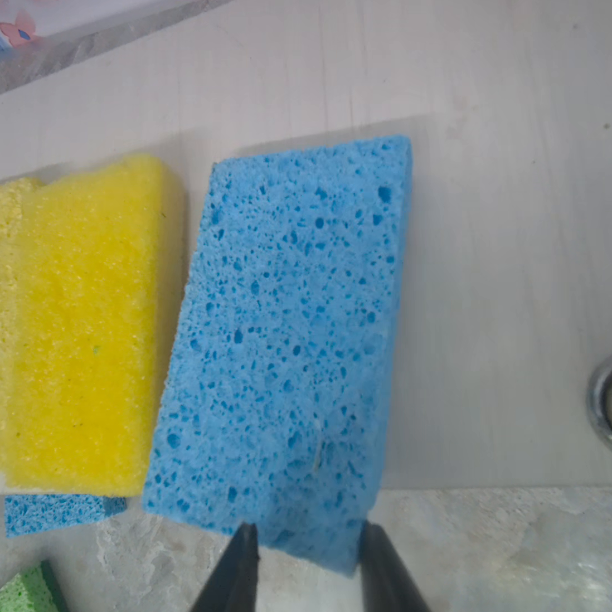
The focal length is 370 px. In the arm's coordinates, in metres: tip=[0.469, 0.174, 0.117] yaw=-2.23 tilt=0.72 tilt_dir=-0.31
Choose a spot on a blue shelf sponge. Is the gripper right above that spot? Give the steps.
Blue shelf sponge: pixel (283, 320)
Where the gripper would land: (314, 534)
Gap right in the image: about -0.011 m
Gap up in the image: about 0.058 m
Image right, in the arm's axes = (cos(yaw), sin(yaw)) = (cos(-2.23), sin(-2.23)) = (-0.612, -0.790)
Image up, in the arm's axes = (-sin(yaw), cos(yaw)) = (0.790, -0.612)
Move = gap right * image right + gap up * image up = -0.011 * (-0.612, -0.790) + 0.058 * (0.790, -0.612) = (0.053, -0.027) m
Goal = tip + move = (0.469, 0.174) + (0.053, -0.027) = (0.522, 0.147) m
Distance to move = sqrt(0.053^2 + (-0.027)^2) = 0.059 m
Lined up (within 0.02 m)? 0.059 >= 0.02, so no
